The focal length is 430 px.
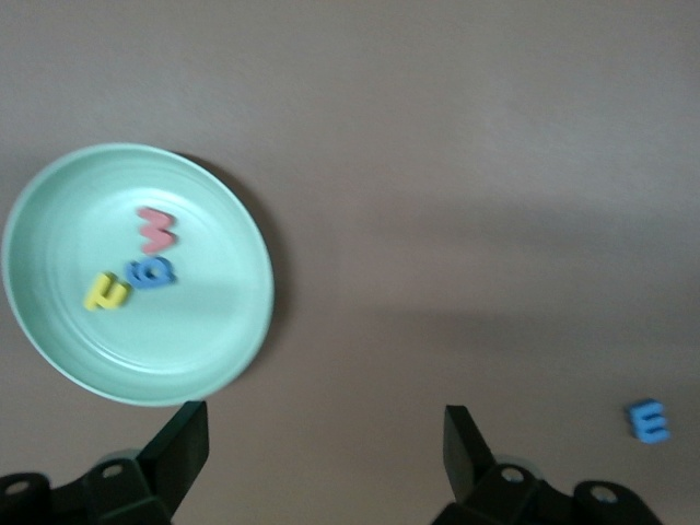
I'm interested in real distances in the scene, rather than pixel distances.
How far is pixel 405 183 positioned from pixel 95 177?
23.1 centimetres

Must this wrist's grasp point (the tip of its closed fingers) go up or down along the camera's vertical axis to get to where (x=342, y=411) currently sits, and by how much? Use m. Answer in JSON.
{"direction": "down", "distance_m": 0.062}

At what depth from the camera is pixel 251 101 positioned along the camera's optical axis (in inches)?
12.21

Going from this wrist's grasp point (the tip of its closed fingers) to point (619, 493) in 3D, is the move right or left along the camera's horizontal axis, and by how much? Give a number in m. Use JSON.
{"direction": "right", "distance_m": 0.071}

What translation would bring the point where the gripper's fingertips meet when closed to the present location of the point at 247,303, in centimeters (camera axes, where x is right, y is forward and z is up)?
(-7.2, 16.8, 3.4)

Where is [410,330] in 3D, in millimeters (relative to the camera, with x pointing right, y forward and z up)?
(47, 349, -52)

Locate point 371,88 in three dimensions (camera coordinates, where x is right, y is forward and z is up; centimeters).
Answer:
(1.3, 30.8, 13.1)

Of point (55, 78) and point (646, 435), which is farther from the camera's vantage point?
point (646, 435)

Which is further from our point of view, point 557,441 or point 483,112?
point 557,441

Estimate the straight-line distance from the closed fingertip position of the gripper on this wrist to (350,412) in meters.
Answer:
0.21

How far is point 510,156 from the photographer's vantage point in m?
0.32

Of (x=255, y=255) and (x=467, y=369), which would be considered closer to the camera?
(x=255, y=255)

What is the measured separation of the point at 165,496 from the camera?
0.387 feet

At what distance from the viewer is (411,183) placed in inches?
12.72

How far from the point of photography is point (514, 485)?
0.10 m

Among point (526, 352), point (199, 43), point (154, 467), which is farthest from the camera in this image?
point (526, 352)

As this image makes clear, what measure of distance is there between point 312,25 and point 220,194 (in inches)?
5.38

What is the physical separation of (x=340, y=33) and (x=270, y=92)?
65mm

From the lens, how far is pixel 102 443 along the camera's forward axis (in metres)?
0.37

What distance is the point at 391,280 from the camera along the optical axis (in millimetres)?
339

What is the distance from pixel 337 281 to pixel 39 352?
0.26 m

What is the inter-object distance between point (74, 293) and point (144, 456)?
0.28 metres

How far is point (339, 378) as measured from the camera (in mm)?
357

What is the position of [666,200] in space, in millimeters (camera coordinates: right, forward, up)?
(244, 327, 52)

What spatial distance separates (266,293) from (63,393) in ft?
0.69

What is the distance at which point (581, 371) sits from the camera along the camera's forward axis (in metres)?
0.36

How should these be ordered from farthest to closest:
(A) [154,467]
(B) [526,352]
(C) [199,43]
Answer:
(B) [526,352] > (C) [199,43] > (A) [154,467]
